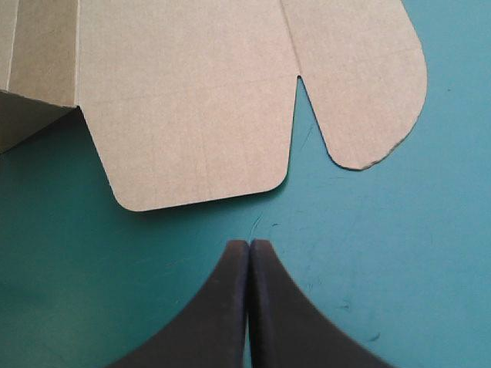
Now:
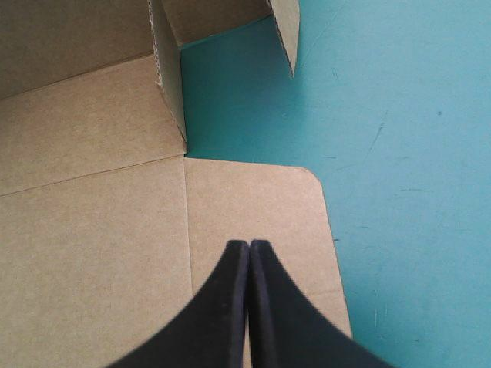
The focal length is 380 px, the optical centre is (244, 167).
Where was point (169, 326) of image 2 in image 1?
on the gripper
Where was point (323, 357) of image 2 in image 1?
on the gripper
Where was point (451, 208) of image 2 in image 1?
[370, 191]
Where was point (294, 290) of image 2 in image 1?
on the gripper
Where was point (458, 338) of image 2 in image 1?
[381, 300]
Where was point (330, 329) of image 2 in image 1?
on the gripper
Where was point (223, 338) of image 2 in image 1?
on the gripper
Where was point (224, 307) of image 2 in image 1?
on the gripper
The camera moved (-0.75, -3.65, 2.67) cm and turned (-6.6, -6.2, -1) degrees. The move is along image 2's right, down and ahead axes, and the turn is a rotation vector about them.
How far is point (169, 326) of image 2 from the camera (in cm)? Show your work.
In image 1: it moves with the camera, so can't triangulate
Depth ≈ 7.3 cm
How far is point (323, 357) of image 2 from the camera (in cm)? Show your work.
In image 1: it moves with the camera, so can't triangulate
Depth ≈ 6.3 cm
